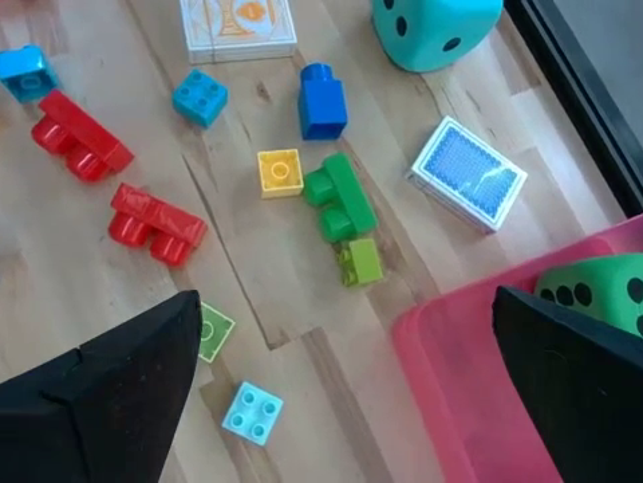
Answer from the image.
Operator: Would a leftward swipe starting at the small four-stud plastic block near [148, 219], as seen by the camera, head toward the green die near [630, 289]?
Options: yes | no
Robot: no
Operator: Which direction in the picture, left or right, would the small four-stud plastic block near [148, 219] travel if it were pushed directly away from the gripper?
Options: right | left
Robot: left
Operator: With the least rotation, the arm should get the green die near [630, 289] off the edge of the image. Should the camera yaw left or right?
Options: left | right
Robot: left
